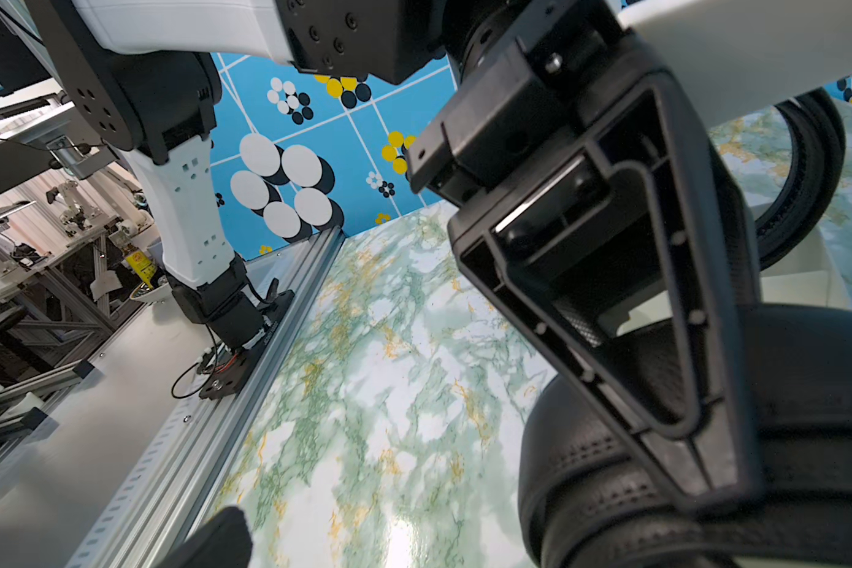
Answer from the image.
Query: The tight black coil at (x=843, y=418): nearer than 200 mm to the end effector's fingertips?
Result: Yep
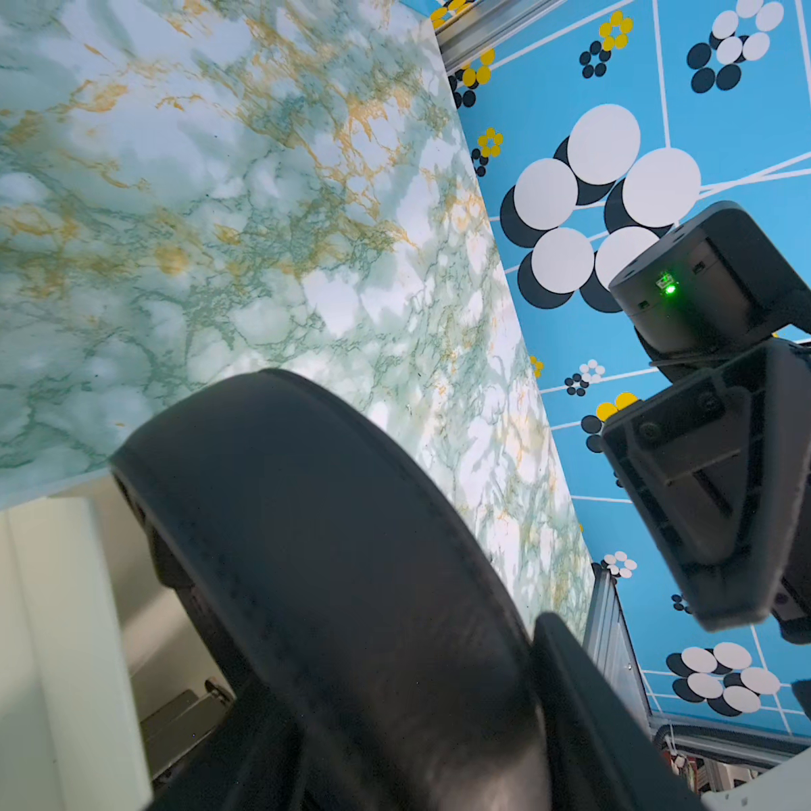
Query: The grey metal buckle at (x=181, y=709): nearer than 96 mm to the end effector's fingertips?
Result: Nope
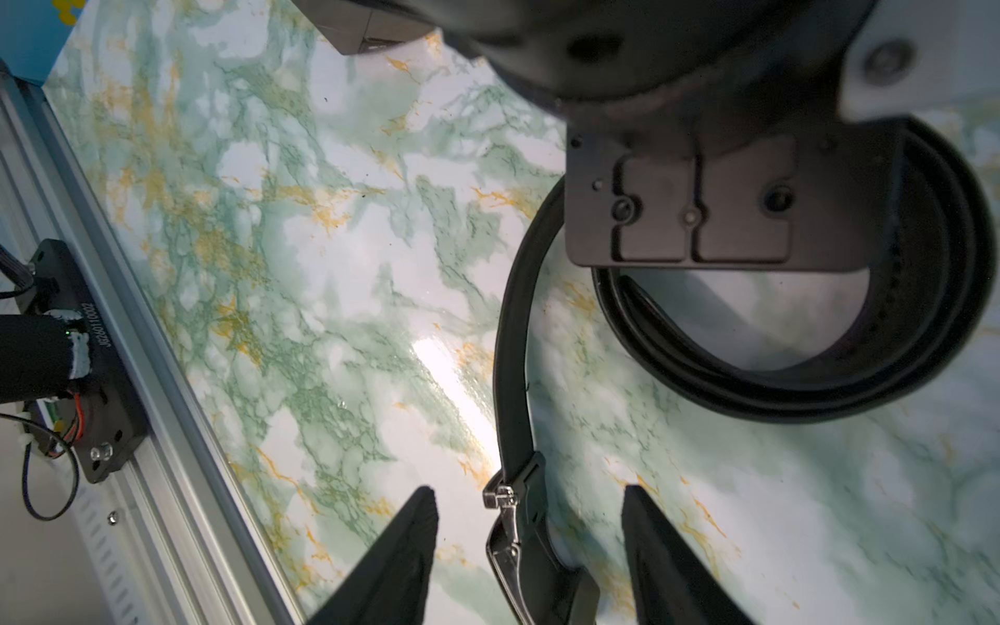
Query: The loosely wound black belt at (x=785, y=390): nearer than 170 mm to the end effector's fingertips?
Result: Yep
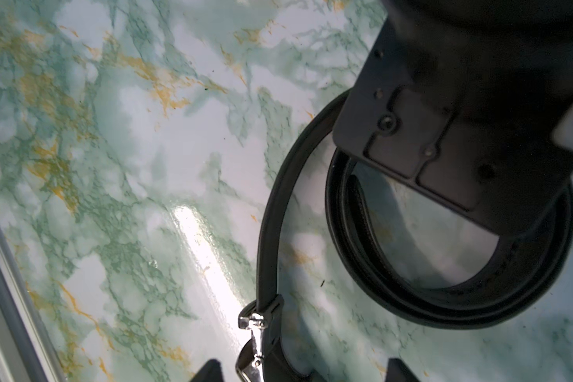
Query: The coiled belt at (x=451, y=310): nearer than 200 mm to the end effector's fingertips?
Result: Yep
